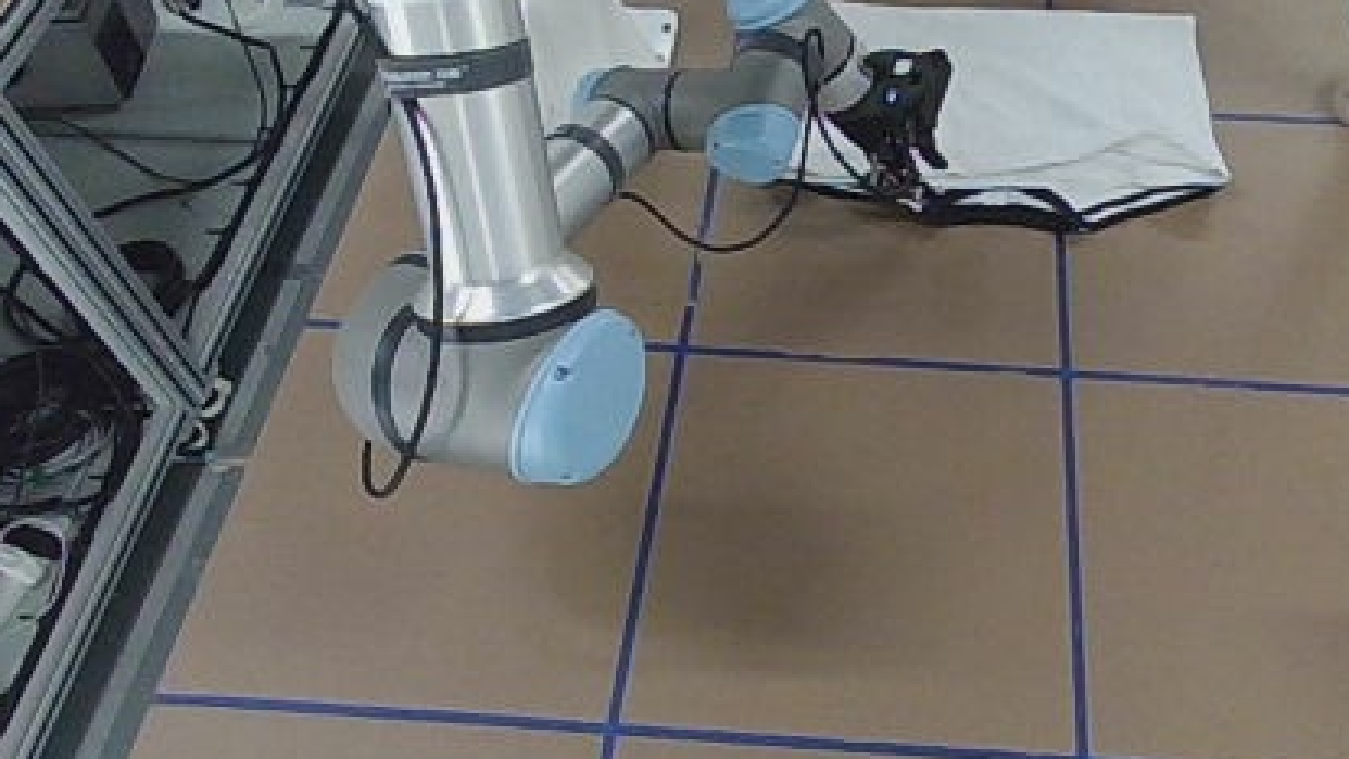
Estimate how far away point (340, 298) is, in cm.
129.3
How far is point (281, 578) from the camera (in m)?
1.102
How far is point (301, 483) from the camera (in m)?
1.157
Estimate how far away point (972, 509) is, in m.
1.146
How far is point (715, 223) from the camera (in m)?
1.359
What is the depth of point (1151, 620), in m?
1.083
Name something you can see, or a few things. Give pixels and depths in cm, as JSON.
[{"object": "aluminium frame rack", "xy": [70, 265], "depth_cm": 179.5}]
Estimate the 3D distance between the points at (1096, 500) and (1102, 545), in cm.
4.9
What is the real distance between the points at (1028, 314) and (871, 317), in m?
0.167
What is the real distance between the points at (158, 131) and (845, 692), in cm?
215.0
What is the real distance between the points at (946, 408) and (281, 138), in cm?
182.8
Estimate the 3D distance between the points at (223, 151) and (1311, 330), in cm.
214.9
